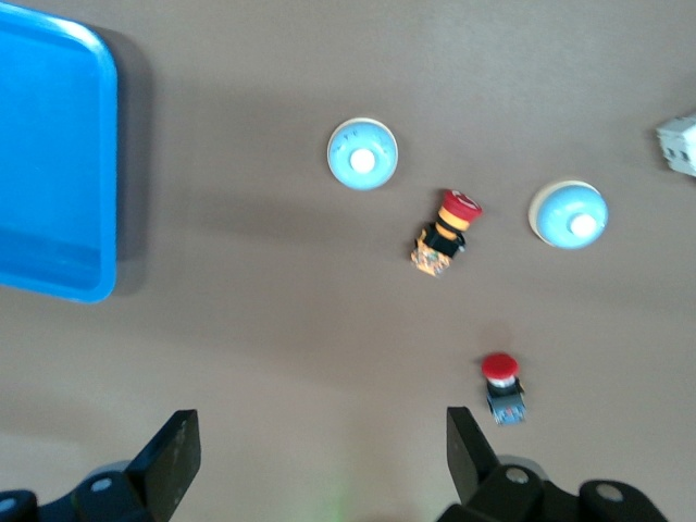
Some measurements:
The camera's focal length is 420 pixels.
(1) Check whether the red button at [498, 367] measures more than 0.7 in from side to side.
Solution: Yes
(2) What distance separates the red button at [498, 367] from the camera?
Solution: 17.9 in
